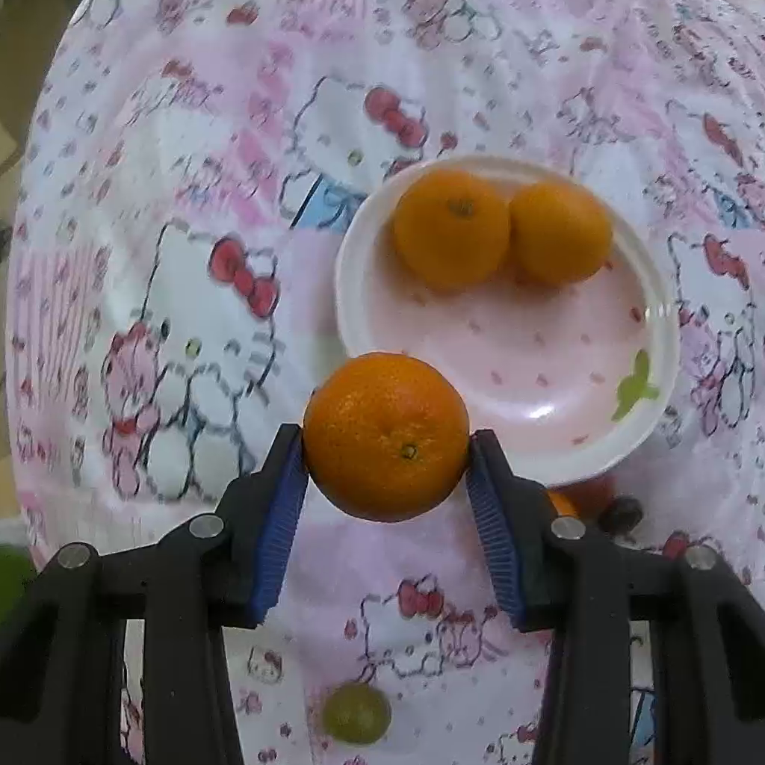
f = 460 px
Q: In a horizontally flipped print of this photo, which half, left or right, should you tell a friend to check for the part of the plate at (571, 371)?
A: left
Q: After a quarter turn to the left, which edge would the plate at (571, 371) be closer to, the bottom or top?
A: top
